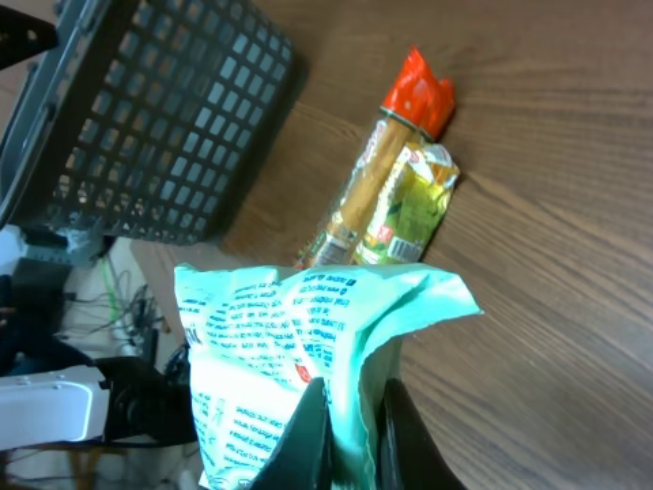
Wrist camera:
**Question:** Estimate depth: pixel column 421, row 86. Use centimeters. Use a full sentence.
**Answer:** Looking through the camera, pixel column 421, row 86 is about 41 cm away.

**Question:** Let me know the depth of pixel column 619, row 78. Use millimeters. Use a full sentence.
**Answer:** The estimated depth of pixel column 619, row 78 from the camera is 341 mm.

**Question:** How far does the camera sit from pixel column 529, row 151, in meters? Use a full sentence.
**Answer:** Seen from the camera, pixel column 529, row 151 lies at a depth of 0.38 m.

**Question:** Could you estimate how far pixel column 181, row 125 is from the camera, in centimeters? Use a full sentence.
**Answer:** In this image, the depth of pixel column 181, row 125 is roughly 58 cm.

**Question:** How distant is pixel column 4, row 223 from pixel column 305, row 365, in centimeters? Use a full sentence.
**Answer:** The direct distance between pixel column 305, row 365 and pixel column 4, row 223 works out to 53 cm.

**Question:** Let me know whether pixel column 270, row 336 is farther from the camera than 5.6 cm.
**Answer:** yes

